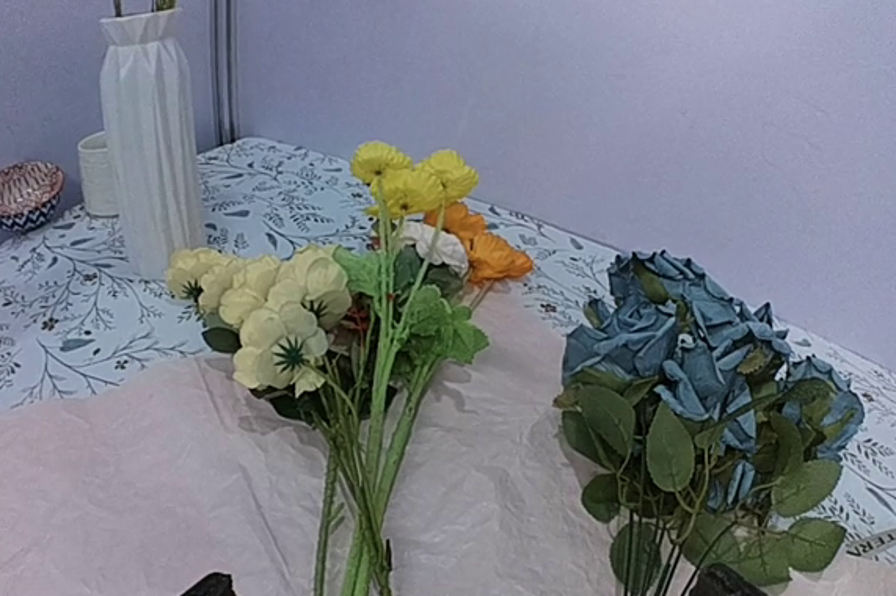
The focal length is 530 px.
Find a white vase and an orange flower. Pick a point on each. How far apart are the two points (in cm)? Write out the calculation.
White vase: at (148, 112), depth: about 34.7 cm
Orange flower: at (493, 258), depth: about 46.6 cm
Offset across the image: about 29.6 cm
Depth offset = 46.6 - 34.7 = 11.9 cm
Total distance = sqrt(offset across the image^2 + depth offset^2) = sqrt(29.6^2 + 11.9^2) = 31.9 cm
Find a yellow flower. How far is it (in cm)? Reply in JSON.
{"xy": [374, 159], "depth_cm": 43.2}
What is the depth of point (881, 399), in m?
0.416
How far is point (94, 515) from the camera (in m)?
0.245
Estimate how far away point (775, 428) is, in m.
0.275
